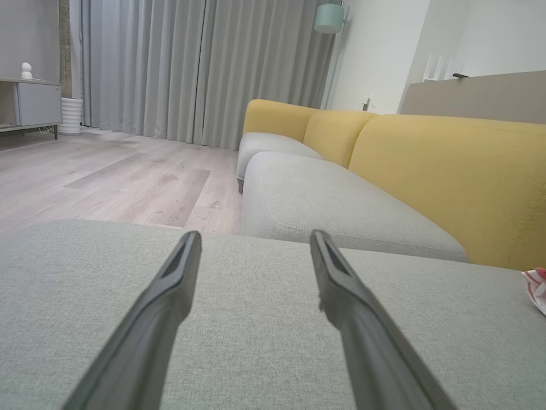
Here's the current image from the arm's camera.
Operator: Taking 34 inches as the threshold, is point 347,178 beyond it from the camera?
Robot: yes
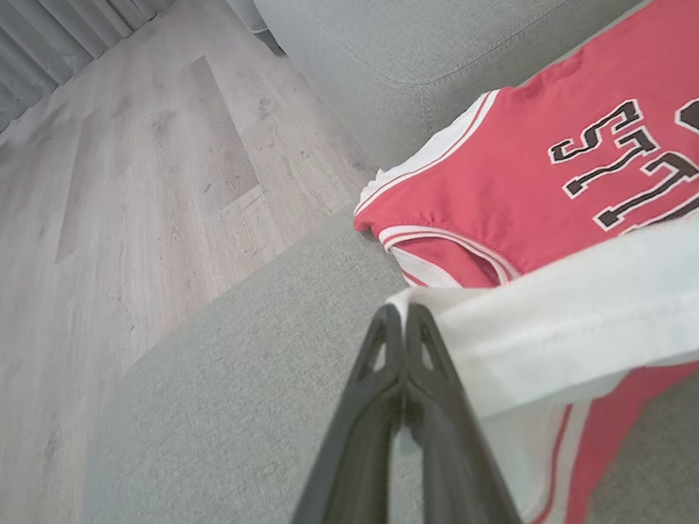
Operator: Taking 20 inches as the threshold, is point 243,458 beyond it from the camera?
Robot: no
